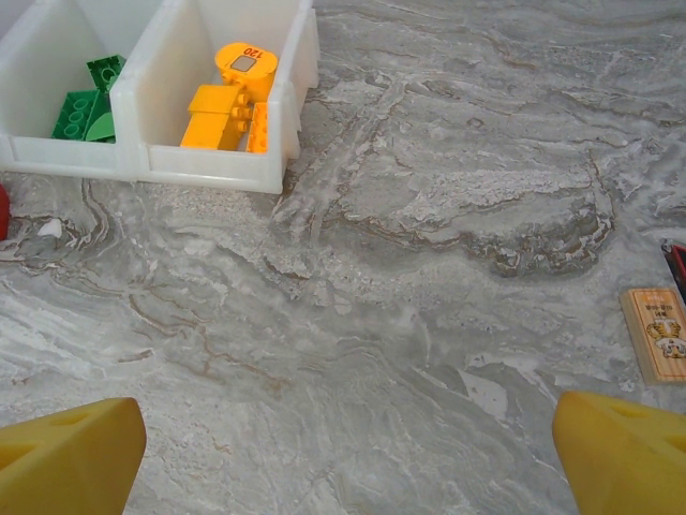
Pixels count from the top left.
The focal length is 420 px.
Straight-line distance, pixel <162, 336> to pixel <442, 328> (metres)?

0.196 metres

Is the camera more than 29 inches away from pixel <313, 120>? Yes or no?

no

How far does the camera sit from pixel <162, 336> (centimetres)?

29.6 centimetres

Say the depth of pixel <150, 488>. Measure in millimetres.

251 millimetres

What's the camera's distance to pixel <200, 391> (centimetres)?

27.6 centimetres

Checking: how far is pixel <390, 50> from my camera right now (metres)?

0.425 metres

